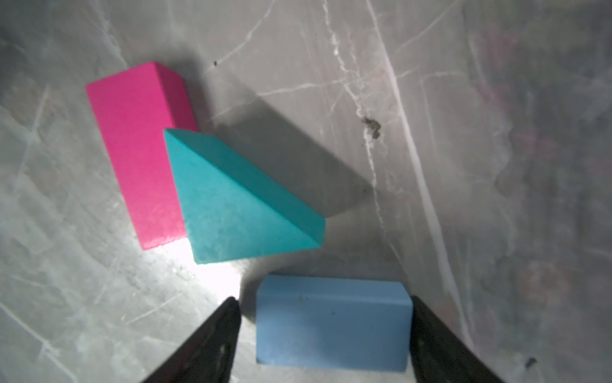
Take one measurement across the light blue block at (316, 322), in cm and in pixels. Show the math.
Physical size ≈ 5.9 cm
Edges: (255, 319), (411, 328)
Size in the image = √((411 - 255)² + (328 - 319)²) = 156 px
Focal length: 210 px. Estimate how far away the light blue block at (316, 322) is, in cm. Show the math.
Distance = focal length · physical size / size in the image = 210 · 5.9 / 156 = 7.9 cm
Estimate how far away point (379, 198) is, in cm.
9.2
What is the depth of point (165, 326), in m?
0.101
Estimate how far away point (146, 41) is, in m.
0.088
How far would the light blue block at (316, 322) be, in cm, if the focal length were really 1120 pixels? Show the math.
Distance = focal length · physical size / size in the image = 1120 · 5.9 / 156 = 42.4 cm
